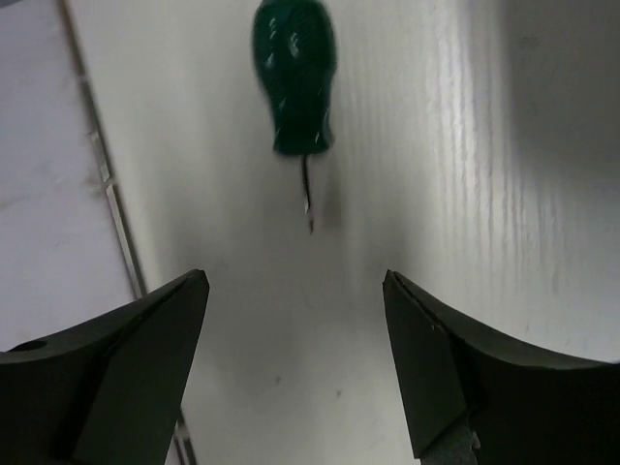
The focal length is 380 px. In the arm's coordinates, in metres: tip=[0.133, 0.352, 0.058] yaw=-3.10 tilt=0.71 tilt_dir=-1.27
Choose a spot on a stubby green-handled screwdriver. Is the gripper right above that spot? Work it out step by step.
Stubby green-handled screwdriver: at (294, 44)
Spot straight below the gripper: (315, 254)
Offset right in the picture ≈ -0.002 m
Offset up in the picture ≈ 0.089 m
Picture right, in the arm's axes = (cos(yaw), sin(yaw)) = (cos(-3.10), sin(-3.10)) = (-0.999, -0.042)
Picture up, in the arm's axes = (-sin(yaw), cos(yaw)) = (0.042, -0.999)
Move = offset right × picture right + offset up × picture up = -0.002 × (-0.999, -0.042) + 0.089 × (0.042, -0.999) = (0.006, -0.089) m
New position = tip + move = (0.133, 0.352) + (0.006, -0.089) = (0.139, 0.263) m
Length of the move = √(0.006² + (-0.089)²) = 0.089 m
Lined up (within 0.02 m)? 0.089 ≥ 0.02, so no
